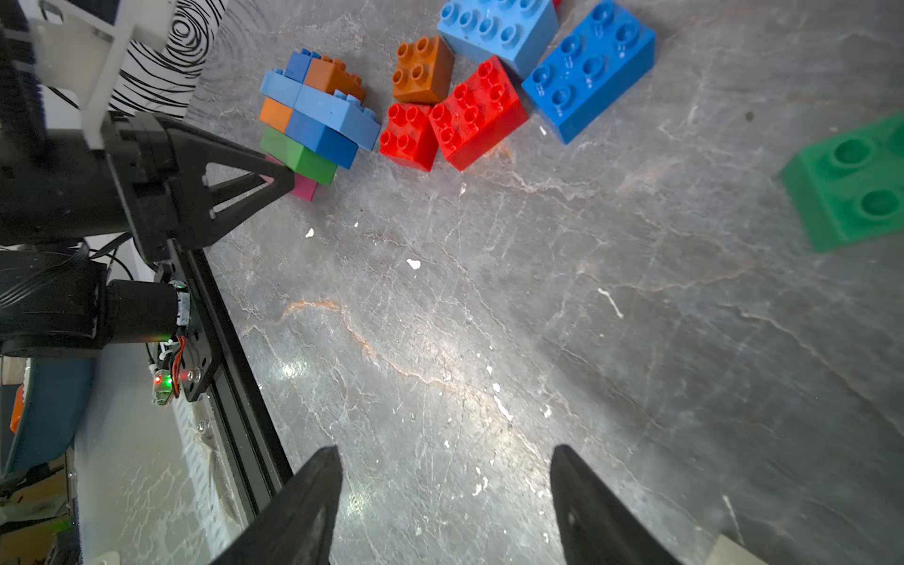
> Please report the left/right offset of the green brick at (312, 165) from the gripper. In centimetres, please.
left 10.3
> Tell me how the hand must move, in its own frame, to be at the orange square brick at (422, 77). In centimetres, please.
left 1.5, then up 10.5, then forward 15.9
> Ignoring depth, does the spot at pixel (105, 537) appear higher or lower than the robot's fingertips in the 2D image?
lower
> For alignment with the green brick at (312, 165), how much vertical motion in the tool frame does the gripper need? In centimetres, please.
up 5.4
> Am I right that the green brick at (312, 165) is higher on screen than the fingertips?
yes
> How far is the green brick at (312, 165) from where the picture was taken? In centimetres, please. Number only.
24.3
